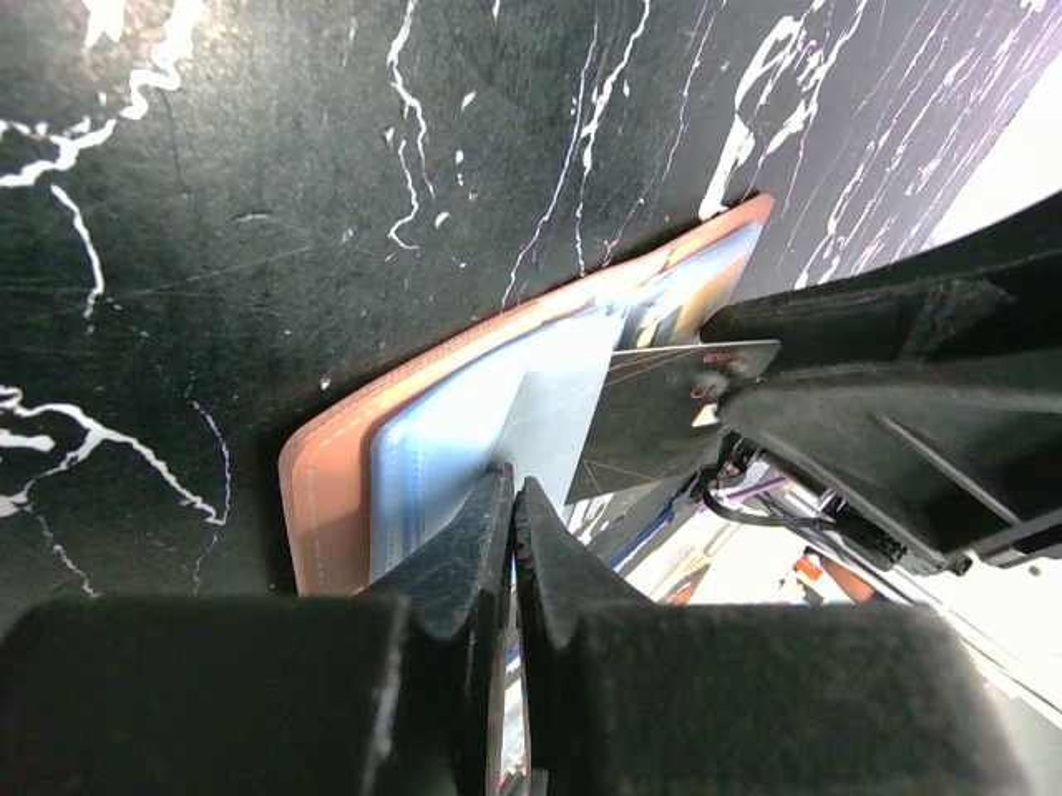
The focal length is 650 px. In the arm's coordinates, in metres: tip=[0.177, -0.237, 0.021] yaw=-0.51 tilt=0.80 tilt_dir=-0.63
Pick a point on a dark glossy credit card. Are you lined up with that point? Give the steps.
Dark glossy credit card: pixel (672, 400)
Spot straight below the gripper: (481, 458)
Offset right in the picture ≈ 0.047 m
Offset up in the picture ≈ -0.005 m (measured in the arm's xy plane; from this camera angle, the point appears above the landing spot)
Picture right, in the arm's axes = (cos(yaw), sin(yaw)) = (cos(-0.51), sin(-0.51)) = (0.873, -0.488)
Picture up, in the arm's axes = (-sin(yaw), cos(yaw)) = (0.488, 0.873)
Move = offset right × picture right + offset up × picture up = 0.047 × (0.873, -0.488) + (-0.005) × (0.488, 0.873) = (0.039, -0.027) m
Target = tip + move = (0.177, -0.237) + (0.039, -0.027) = (0.216, -0.264) m
Length of the move = √(0.039² + (-0.027)²) = 0.047 m
Lined up (within 0.02 m)? 0.047 ≥ 0.02, so no
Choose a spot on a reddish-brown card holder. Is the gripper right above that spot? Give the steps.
Reddish-brown card holder: pixel (327, 485)
Spot straight below the gripper: (481, 458)
Offset right in the picture ≈ -0.035 m
Offset up in the picture ≈ 0.041 m (measured in the arm's xy plane; from this camera angle, the point appears below the landing spot)
Picture right, in the arm's axes = (cos(yaw), sin(yaw)) = (cos(-0.51), sin(-0.51)) = (0.873, -0.488)
Picture up, in the arm's axes = (-sin(yaw), cos(yaw)) = (0.488, 0.873)
Move = offset right × picture right + offset up × picture up = -0.035 × (0.873, -0.488) + 0.041 × (0.488, 0.873) = (-0.011, 0.053) m
Target = tip + move = (0.177, -0.237) + (-0.011, 0.053) = (0.166, -0.184) m
Length of the move = √((-0.011)² + 0.053²) = 0.054 m
Lined up (within 0.02 m)? 0.054 ≥ 0.02, so no
